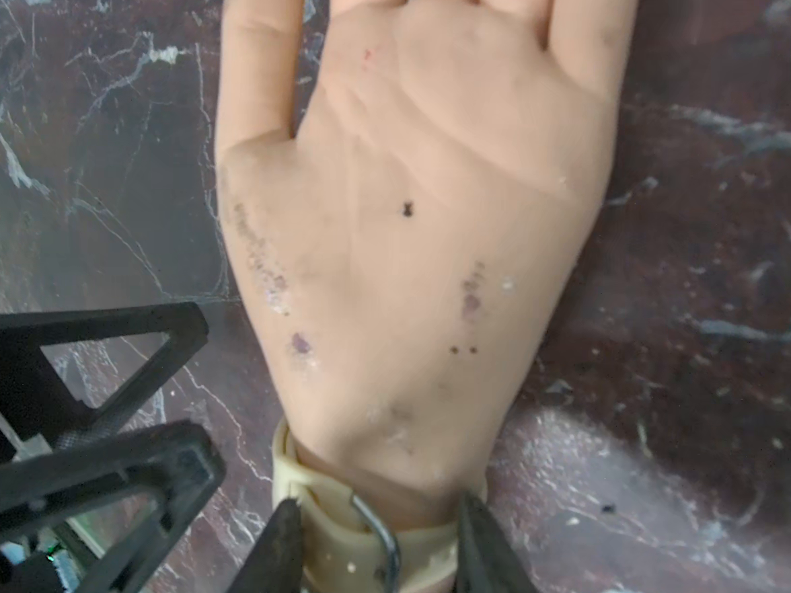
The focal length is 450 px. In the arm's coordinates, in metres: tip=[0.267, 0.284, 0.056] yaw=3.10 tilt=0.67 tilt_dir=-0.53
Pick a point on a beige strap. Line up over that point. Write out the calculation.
Beige strap: at (345, 557)
Spot straight below the gripper: (380, 521)
Error right in the picture ≈ -0.002 m
Error up in the picture ≈ -0.001 m
Picture right, in the arm's axes = (cos(yaw), sin(yaw)) = (cos(3.10), sin(3.10)) = (-0.999, 0.042)
Picture up, in the arm's axes = (-sin(yaw), cos(yaw)) = (-0.042, -0.999)
Move = error right * picture right + error up * picture up = -0.002 * (-0.999, 0.042) + (-0.001) * (-0.042, -0.999) = (0.002, 0.001) m
Goal = tip + move = (0.267, 0.284) + (0.002, 0.001) = (0.269, 0.285) m
Distance to move = sqrt(0.002^2 + 0.001^2) = 0.002 m
Already lined up (within 0.02 m)? 0.002 < 0.02, so yes
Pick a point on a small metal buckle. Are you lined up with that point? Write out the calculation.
Small metal buckle: at (390, 570)
Spot straight below the gripper: (380, 521)
Error right in the picture ≈ 0.006 m
Error up in the picture ≈ -0.003 m
Picture right, in the arm's axes = (cos(yaw), sin(yaw)) = (cos(3.10), sin(3.10)) = (-0.999, 0.042)
Picture up, in the arm's axes = (-sin(yaw), cos(yaw)) = (-0.042, -0.999)
Move = error right * picture right + error up * picture up = 0.006 * (-0.999, 0.042) + (-0.003) * (-0.042, -0.999) = (-0.006, 0.003) m
Goal = tip + move = (0.267, 0.284) + (-0.006, 0.003) = (0.261, 0.287) m
Distance to move = sqrt((-0.006)^2 + 0.003^2) = 0.007 m
Lined up (within 0.02 m)? 0.007 < 0.02, so yes
